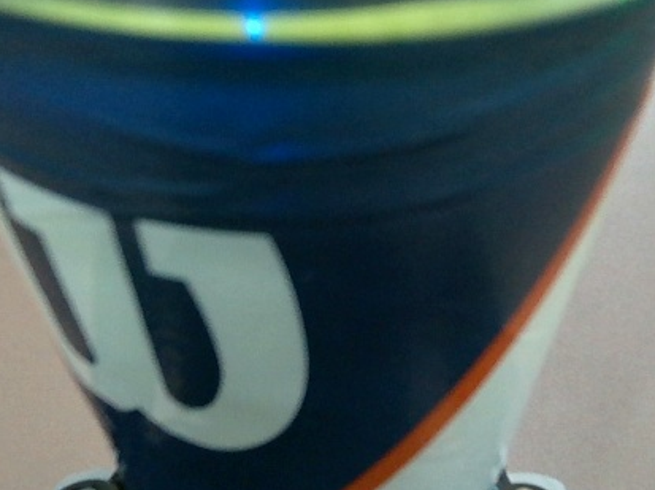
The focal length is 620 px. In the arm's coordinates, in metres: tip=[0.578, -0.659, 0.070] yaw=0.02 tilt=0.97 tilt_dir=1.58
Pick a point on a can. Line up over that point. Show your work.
Can: pixel (324, 313)
Where the gripper would land: (320, 458)
Gap right in the image ≈ 0.006 m
Gap up in the image ≈ -0.044 m (as if seen from straight overhead; perspective puts the point's pixel above the landing spot)
Image right, in the arm's axes = (cos(yaw), sin(yaw)) = (cos(0.02), sin(0.02)) = (1.000, 0.020)
Image up, in the arm's axes = (-sin(yaw), cos(yaw)) = (-0.020, 1.000)
Move = gap right * image right + gap up * image up = 0.006 * (1.000, 0.020) + (-0.044) * (-0.020, 1.000) = (0.007, -0.044) m
Goal = tip + move = (0.578, -0.659) + (0.007, -0.044) = (0.585, -0.703) m
Distance to move = sqrt(0.007^2 + (-0.044)^2) = 0.045 m
Lined up to begin with (within 0.02 m)? 0.045 >= 0.02, so no
